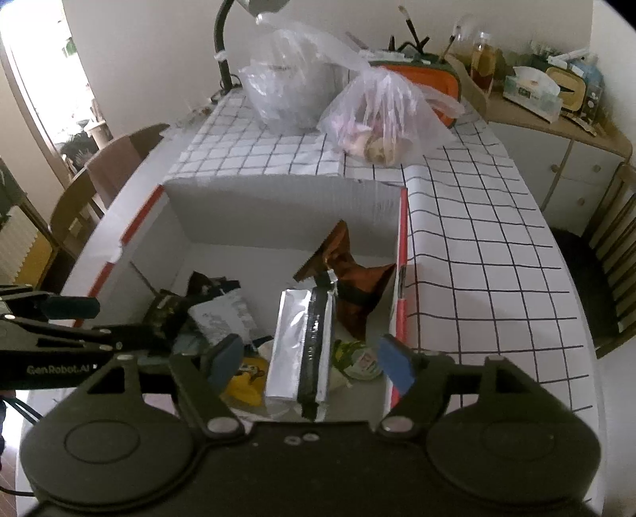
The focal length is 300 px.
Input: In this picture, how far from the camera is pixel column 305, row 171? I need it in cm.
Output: approximately 45.3 cm
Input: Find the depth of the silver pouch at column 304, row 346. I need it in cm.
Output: approximately 22.2 cm
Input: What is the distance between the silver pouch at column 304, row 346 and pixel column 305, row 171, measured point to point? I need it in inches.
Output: approximately 12.5 in
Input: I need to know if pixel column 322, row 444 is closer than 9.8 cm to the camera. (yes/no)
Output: yes
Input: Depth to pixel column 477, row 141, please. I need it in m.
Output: approximately 0.488 m
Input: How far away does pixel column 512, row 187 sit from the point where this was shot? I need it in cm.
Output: approximately 39.9 cm
